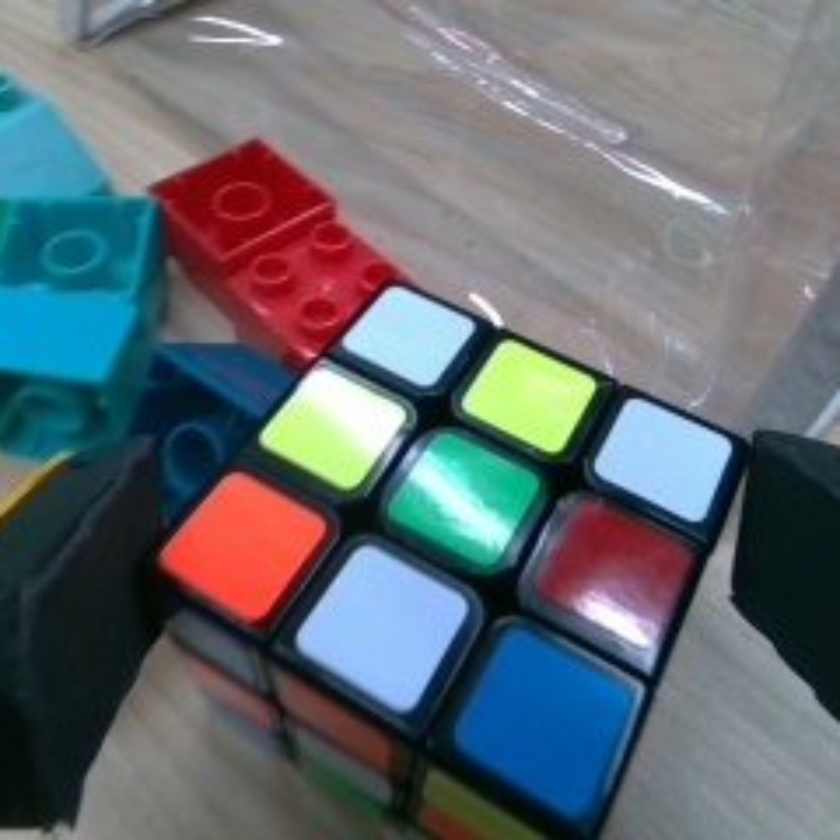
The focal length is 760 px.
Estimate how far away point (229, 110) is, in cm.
23.0
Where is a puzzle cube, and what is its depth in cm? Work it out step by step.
Position in the image: (442, 540)
Endpoints: (262, 489), (659, 675)
Apparent size = sqrt((659 - 262)^2 + (675 - 489)^2) = 438 px
Real size ≈ 4.3 cm
Distance = focal length * real size / apparent size = 760 * 4.3 / 438 = 7.5 cm
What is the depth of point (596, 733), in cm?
6.7
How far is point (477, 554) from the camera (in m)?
0.077
